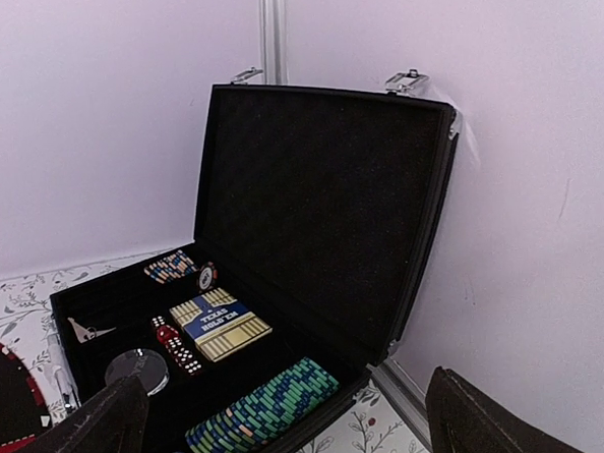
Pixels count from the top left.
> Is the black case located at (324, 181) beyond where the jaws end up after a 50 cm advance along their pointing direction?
no
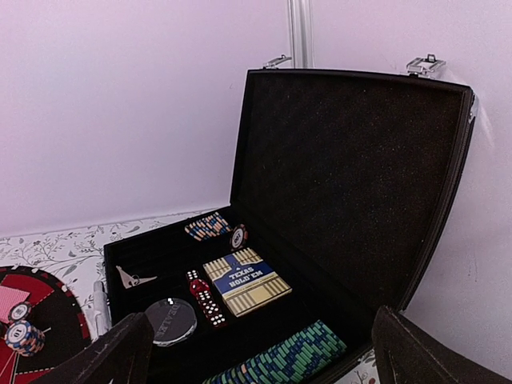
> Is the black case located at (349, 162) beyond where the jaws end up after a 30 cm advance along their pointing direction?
no
